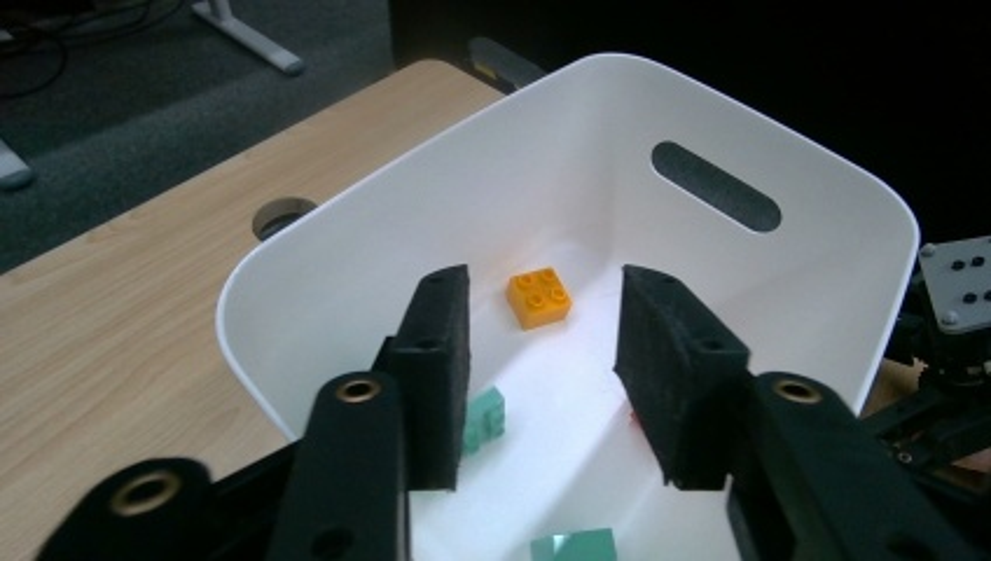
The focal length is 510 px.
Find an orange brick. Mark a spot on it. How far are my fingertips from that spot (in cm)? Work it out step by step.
Where the fingertips would meet: pixel (539, 314), depth ≈ 11.4 cm
Orange brick: pixel (538, 295), depth ≈ 32.4 cm
Ahead = object depth − fingertip depth = 32.4 − 11.4 = 21.0 cm
Right of the fingertips ≈ 1.8 cm
Down from the fingertips ≈ 0.2 cm
Total distance = √(ahead² + right² + down²) = √(21.0² + 1.8² + 0.2²) = 21.1 cm
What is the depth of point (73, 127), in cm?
128.6
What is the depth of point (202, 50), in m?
1.552
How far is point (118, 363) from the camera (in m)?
0.292
